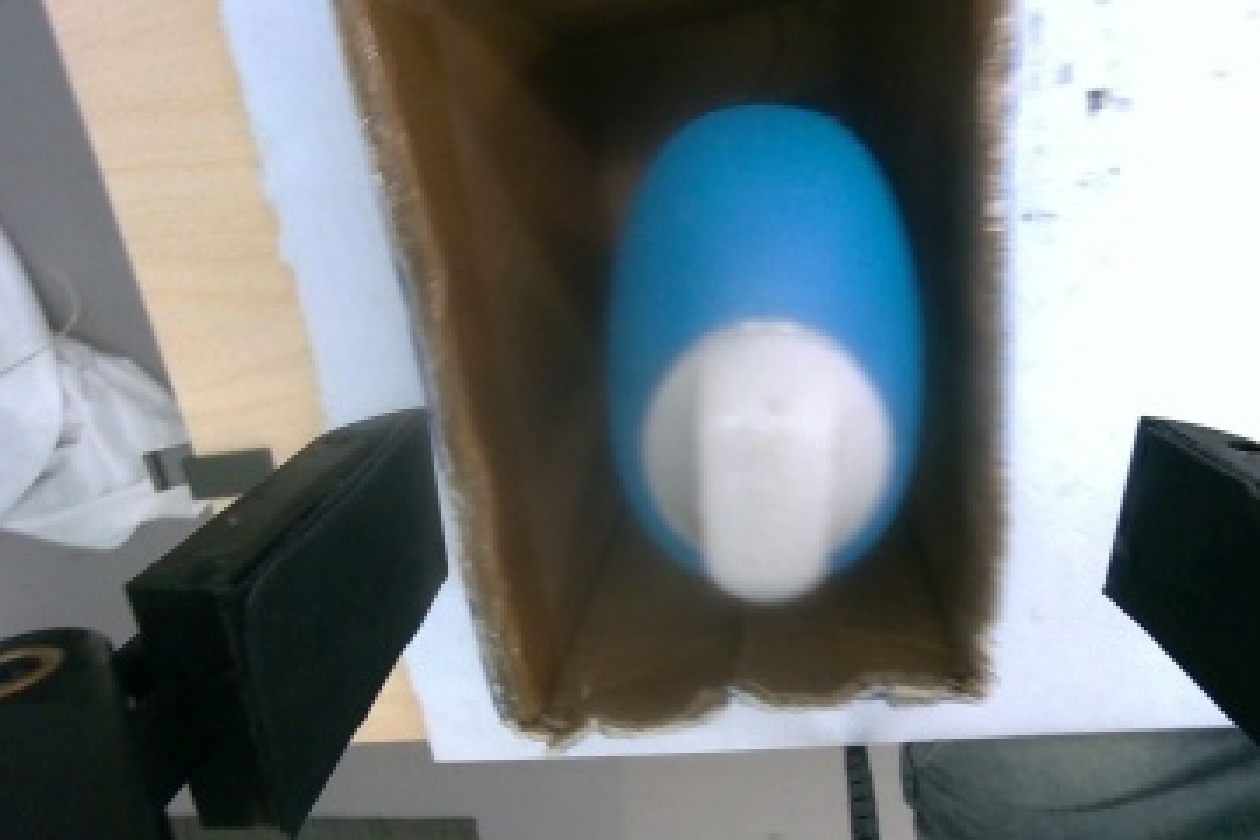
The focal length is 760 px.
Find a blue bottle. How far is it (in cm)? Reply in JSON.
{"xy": [764, 316], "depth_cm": 10.0}
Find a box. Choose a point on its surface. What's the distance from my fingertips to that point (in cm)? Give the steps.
Where the fingertips would meet: pixel (765, 470), depth ~ 11.4 cm
Box: pixel (526, 96), depth ~ 19.1 cm
Ahead = object depth - fingertip depth = 19.1 - 11.4 = 7.7 cm
Right of the fingertips ~ -5.3 cm
Down from the fingertips ~ -8.9 cm
Distance = sqrt(ahead**2 + right**2 + down**2) = sqrt(7.7**2 + (-5.3)**2 + (-8.9)**2) = 12.9 cm
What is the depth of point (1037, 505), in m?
0.298
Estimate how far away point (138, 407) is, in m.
1.057
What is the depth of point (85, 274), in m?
1.037
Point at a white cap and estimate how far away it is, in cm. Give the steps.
Location: (768, 453)
Edge pixels: (676, 363), (852, 538)
Span in the image = sqrt((852 - 676)**2 + (538 - 363)**2) = 248 px
Physical span ~ 3.2 cm
Depth = focal length * physical span / span in the image = 760 * 3.2 / 248 = 9.8 cm
